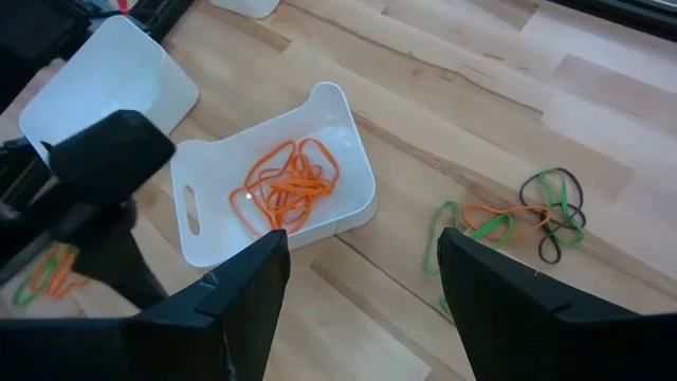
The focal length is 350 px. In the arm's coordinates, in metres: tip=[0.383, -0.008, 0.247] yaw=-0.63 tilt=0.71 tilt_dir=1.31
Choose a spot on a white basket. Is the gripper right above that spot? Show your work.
White basket: at (213, 164)
Going straight down, the gripper lands at: (425, 280)
Gap right in the image: about -0.239 m
Gap up in the image: about 0.136 m
Image right, in the arm's axes = (cos(yaw), sin(yaw)) = (cos(-0.63), sin(-0.63)) = (0.808, -0.589)
Image up, in the arm's axes = (-sin(yaw), cos(yaw)) = (0.589, 0.808)
Move = gap right * image right + gap up * image up = -0.239 * (0.808, -0.589) + 0.136 * (0.589, 0.808) = (-0.113, 0.251) m
New position = tip + move = (0.383, -0.008) + (-0.113, 0.251) = (0.270, 0.243) m
Distance to move = sqrt((-0.113)^2 + 0.251^2) = 0.275 m
Lined up (within 0.02 m)? 0.275 >= 0.02, so no
